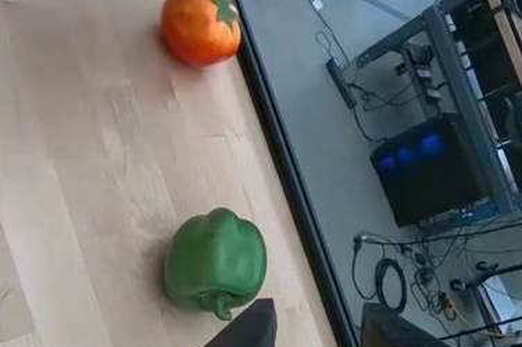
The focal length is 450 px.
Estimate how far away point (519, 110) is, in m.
3.289
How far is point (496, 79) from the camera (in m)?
2.798
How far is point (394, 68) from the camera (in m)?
3.133
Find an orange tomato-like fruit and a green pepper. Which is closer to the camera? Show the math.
Orange tomato-like fruit: at (199, 15), depth ≈ 42.7 cm
Green pepper: at (214, 272), depth ≈ 33.6 cm
Depths: 33.6 < 42.7
Closer to the camera: green pepper
